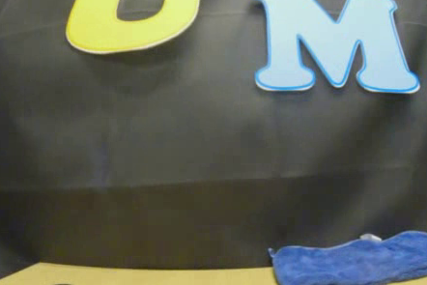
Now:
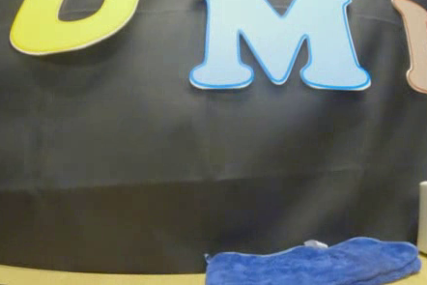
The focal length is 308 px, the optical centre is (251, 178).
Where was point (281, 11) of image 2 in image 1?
[334, 16]
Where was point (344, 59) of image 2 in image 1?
[395, 63]
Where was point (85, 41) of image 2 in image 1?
[150, 41]
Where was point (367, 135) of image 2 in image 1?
[417, 136]
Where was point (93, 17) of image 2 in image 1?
[154, 18]
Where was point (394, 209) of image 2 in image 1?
out of view
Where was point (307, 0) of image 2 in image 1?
[357, 6]
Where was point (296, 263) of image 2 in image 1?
[357, 254]
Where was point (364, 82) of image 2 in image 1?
[414, 86]
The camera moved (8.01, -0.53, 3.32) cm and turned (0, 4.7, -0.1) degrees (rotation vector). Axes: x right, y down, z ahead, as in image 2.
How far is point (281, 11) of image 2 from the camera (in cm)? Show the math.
In image 1: (334, 16)
Lens distortion: too large to triangulate
Depth ≈ 61.7 cm
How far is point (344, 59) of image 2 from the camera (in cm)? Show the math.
In image 1: (395, 63)
Lens distortion: too large to triangulate
Depth ≈ 63.7 cm
